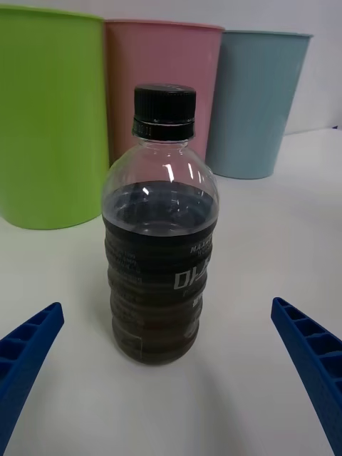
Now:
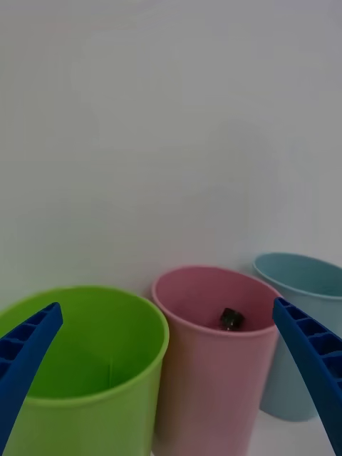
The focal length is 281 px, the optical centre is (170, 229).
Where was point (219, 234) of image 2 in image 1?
out of view
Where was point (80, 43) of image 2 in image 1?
out of view
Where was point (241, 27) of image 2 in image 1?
out of view
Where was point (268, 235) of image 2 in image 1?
[231, 15]
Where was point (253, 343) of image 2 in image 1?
[185, 40]
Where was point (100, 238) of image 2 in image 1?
out of view
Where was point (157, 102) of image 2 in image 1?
out of view
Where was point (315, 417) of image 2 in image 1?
[264, 179]
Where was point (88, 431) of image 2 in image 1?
[28, 59]
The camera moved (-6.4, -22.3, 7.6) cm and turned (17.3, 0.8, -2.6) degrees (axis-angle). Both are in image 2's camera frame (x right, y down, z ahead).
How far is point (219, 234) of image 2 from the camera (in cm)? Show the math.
Match in image 1: out of view, so can't triangulate
Estimated depth ≈ 44.3 cm
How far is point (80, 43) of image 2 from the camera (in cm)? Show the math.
Match in image 1: out of view, so can't triangulate
Estimated depth ≈ 29.4 cm
